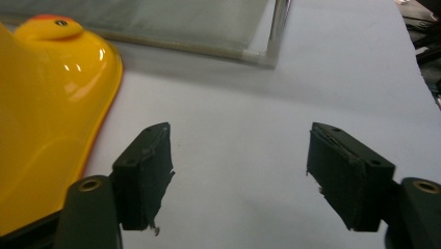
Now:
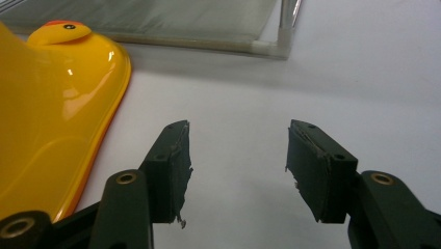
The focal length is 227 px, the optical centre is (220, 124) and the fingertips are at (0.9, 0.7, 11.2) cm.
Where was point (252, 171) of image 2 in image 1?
[242, 177]
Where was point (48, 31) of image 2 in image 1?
[38, 26]
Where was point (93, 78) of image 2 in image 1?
[85, 77]
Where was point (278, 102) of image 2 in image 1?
[267, 109]
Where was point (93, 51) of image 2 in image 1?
[84, 49]
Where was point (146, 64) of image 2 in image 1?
[137, 65]
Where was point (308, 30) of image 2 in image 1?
[293, 42]
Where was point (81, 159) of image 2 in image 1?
[76, 159]
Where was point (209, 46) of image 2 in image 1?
[201, 51]
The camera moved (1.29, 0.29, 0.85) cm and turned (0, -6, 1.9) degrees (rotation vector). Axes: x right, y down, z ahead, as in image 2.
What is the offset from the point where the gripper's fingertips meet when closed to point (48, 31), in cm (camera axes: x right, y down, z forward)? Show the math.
In image 1: (38, 26)
Lens distortion: small
Corrected for the turn = (38, 26) rotated by (0, 6, -1.9) degrees = (71, 38)
Disparity in x = 71 - 48 = 23 px
Pixels from centre = 71 - 220 = -149 px
Depth = (focal length * move right - pixels from centre * move ahead) / disparity = (227 * 1.29 - (-149) * 0.85) / 23 = (292.83 - (-126.65)) / 23 = 419.48 / 23 = 18.2 cm
Right of the camera: about -13.9 cm
Down from the camera: about -7.6 cm
Offset = (right, down, depth) - fingertips = (-13.9, -7.6, 18.2) - (0.9, 0.7, 11.2) = (-14.8, -8.3, 7.0) cm
Would the fingertips close on that exact spot? no
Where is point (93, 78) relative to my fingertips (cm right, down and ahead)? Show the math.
In image 1: (85, 77)
Lens distortion: small
Corrected for the turn = (85, 77) rotated by (0, 6, -1.9) degrees = (114, 83)
Disparity in x = 114 - 93 = 21 px
Pixels from centre = 114 - 220 = -106 px
Depth = (focal length * move right - pixels from centre * move ahead) / disparity = (227 * 1.29 - (-106) * 0.85) / 21 = (292.83 - (-90.1)) / 21 = 382.93 / 21 = 18.2 cm
Right of the camera = (x - centre x) * depth / focal length = (93 - 220) * 18.2 / 227 = -10.2 cm
Down from the camera = (y - centre y) * depth / focal length = (78 - 124) * 18.2 / 227 = -3.7 cm
Offset = (right, down, depth) - fingertips = (-10.2, -3.7, 18.2) - (0.9, 0.7, 11.2) = (-11.1, -4.4, 7.0) cm
Would the fingertips close on that exact spot? no
